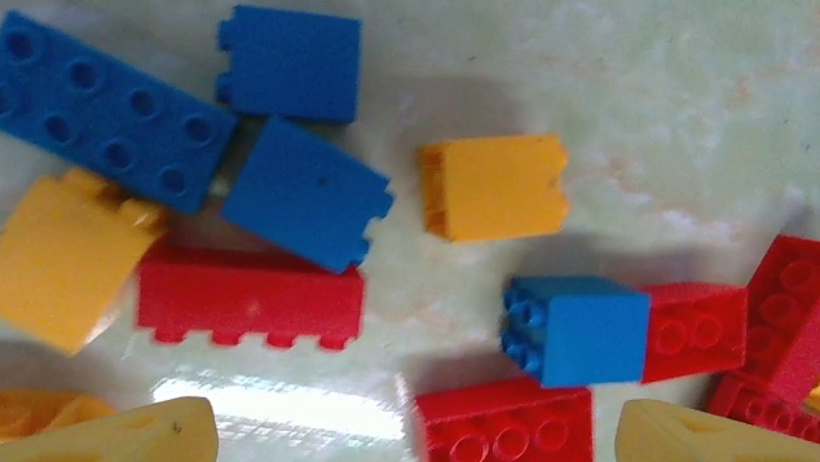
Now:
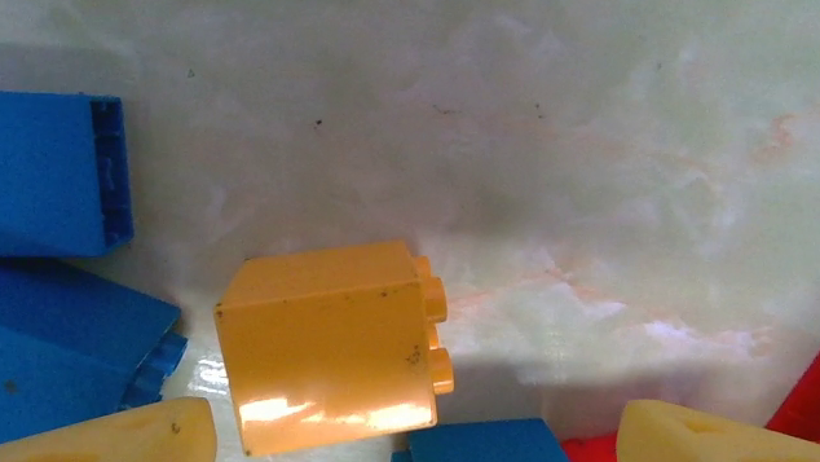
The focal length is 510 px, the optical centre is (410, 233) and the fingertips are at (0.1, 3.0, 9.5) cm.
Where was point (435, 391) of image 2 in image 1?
[558, 213]
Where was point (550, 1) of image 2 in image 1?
out of view
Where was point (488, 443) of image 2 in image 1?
[571, 281]
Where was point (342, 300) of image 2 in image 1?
[516, 142]
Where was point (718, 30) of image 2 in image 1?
[705, 21]
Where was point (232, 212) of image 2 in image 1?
[413, 112]
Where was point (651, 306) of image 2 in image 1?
[667, 199]
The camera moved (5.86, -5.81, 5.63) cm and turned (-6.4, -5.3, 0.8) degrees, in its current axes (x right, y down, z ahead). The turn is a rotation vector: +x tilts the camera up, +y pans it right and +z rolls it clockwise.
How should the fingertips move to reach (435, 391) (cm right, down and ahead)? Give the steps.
Same point in image 1: (558, 213)
Lens distortion: small
Without the rotation = (558, 213) rotated by (6.4, 5.3, -0.8) degrees = (612, 151)
Shift in y = 151 - 391 = -240 px
Pixels from centre = 151 - 233 = -82 px
Depth = (focal length × move down - pixels from centre × move ahead) / shift = (510 × (-5.81) - (-82) × 5.63) / (-240) = (-2963.1 - (-461.66)) / (-240) = -2501.44 / (-240) = 10.4 cm
Right of the camera = (x - centre x) × depth / focal length = (435 - 410) × 10.4 / 510 = 0.5 cm
Down from the camera = (y - centre y) × depth / focal length = (391 - 233) × 10.4 / 510 = 3.2 cm
From the fingertips = (right, down, depth) - fingertips = (0.5, 3.2, 10.4) - (0.1, 3.0, 9.5) = (0.4, 0.2, 0.9) cm
Between the fingers? maybe
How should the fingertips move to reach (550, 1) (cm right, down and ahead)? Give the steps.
Same point in image 1: out of view, so can't triangulate
Depth by eye ≈ 11.6 cm
Right of the camera = (x - centre x) × depth / focal length = (550 - 410) × 11.6 / 510 = 3.2 cm
Down from the camera = (y - centre y) × depth / focal length = (1 - 233) × 11.6 / 510 = -5.3 cm
From the fingertips = (right, down, depth) - fingertips = (3.2, -5.3, 11.6) - (0.1, 3.0, 9.5) = (3.1, -8.3, 2.1) cm
Between the fingers? no
